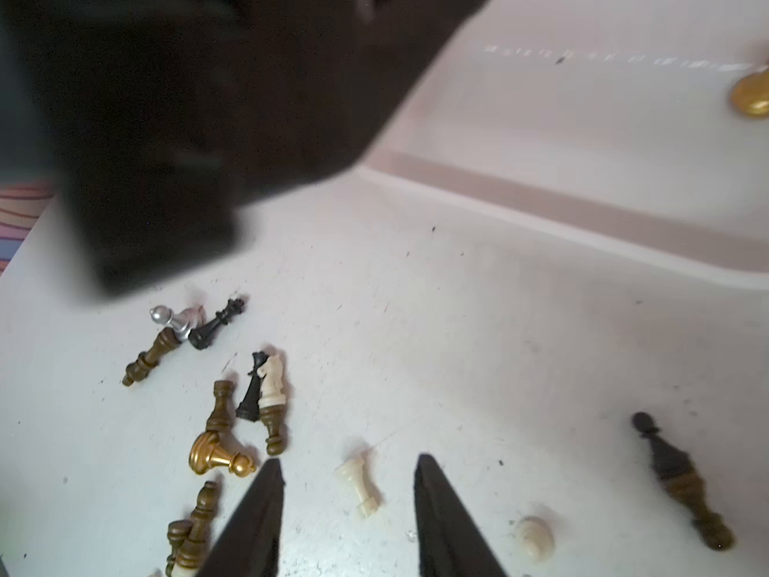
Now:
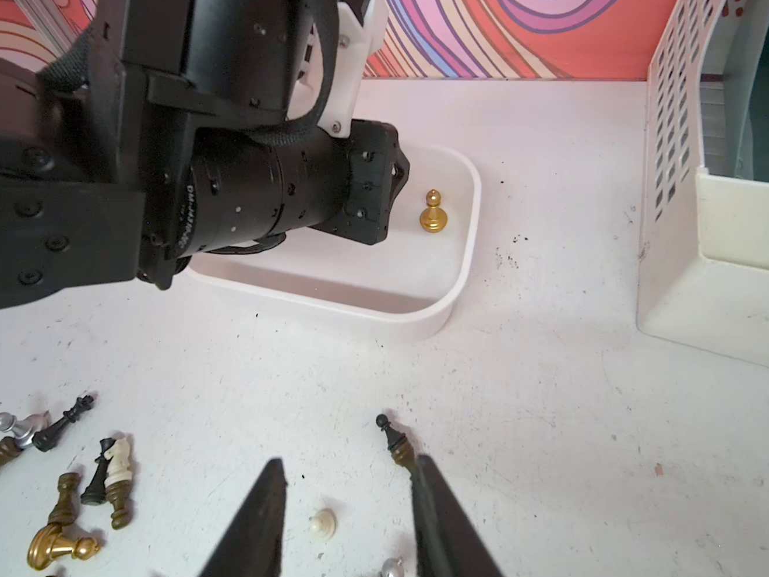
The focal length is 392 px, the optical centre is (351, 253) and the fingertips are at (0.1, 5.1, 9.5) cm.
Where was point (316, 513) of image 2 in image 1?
[521, 518]
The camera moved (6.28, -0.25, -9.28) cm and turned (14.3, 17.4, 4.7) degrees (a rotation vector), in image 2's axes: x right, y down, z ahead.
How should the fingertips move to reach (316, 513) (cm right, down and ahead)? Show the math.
Match in image 1: (521, 518)
Lens distortion: small
With the camera's turn undone = (521, 518) rotated by (-14.3, -17.4, -4.7) degrees = (441, 640)
Parallax in y = 640 - 513 = 127 px
Pixels from centre = 640 - 253 = 387 px
Depth = (focal length * move down - pixels from centre * move ahead) / parallax = (392 * (-0.25) - 387 * (-9.28)) / 127 = (-98 - (-3591.36)) / 127 = 3493.36 / 127 = 27.5 cm
Right of the camera ~ -2.4 cm
Down from the camera ~ 17.1 cm
Offset = (right, down, depth) - fingertips = (-2.4, 17.1, 27.5) - (0.1, 5.1, 9.5) = (-2.5, 12.0, 18.0) cm
Is that point where the fingertips would close? no
